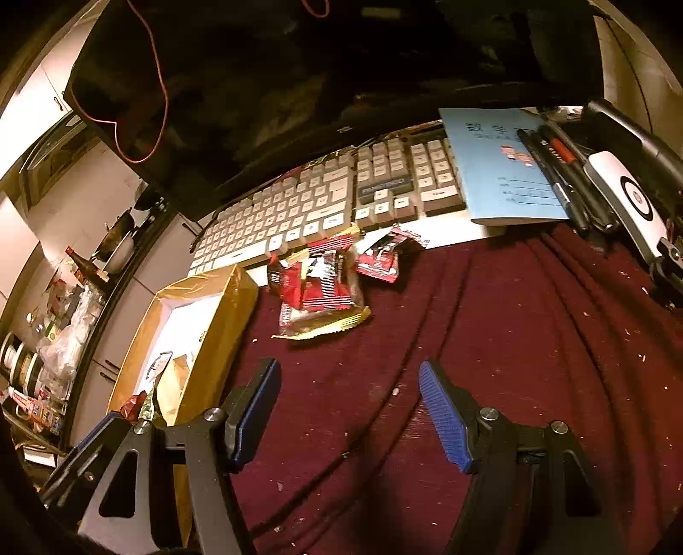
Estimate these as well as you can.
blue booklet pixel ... 487,162
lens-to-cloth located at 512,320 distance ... 14.1 cm
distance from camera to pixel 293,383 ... 19.1 cm
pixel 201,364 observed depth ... 19.8 cm
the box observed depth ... 23.2 cm
